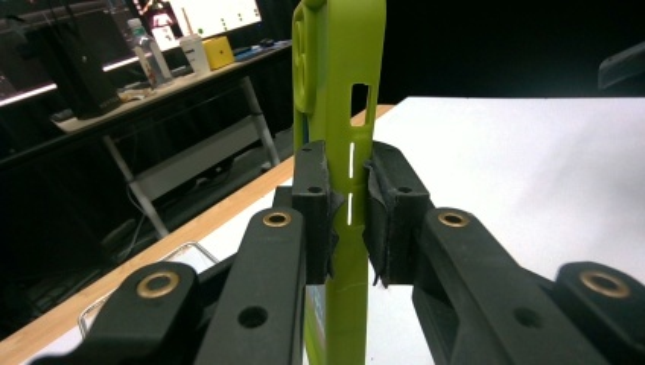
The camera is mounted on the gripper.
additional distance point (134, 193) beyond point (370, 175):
1.41 m
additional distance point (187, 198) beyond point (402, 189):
1.88 m
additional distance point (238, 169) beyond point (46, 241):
0.81 m
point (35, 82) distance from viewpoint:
1.20 m
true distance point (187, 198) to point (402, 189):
2.06 m
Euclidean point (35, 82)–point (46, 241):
0.63 m
